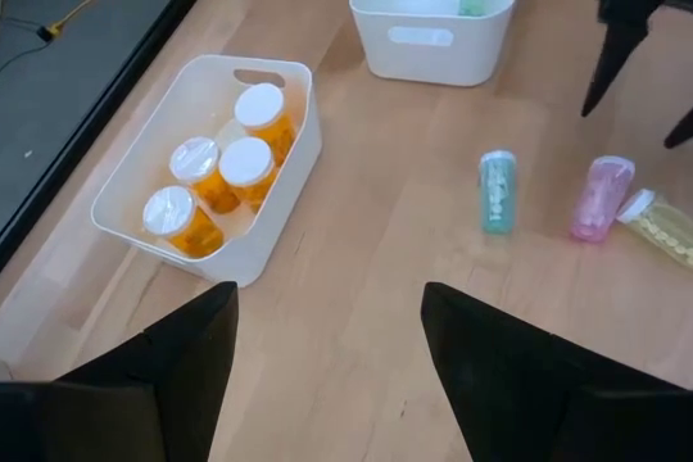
### A box must be placed so both the pink bottle seen at [610, 172] and the small teal bottle seen at [498, 162] are to its left in the image. Which one should it sit just beside, the small teal bottle seen at [498, 162] or the pink bottle seen at [610, 172]?
the pink bottle

### To switch this shot from landscape to portrait, suppose you rotate it a quarter turn to the left, counterclockwise. Would the pink bottle seen at [610, 172] then sit above or below the small teal bottle seen at [498, 162]?
above

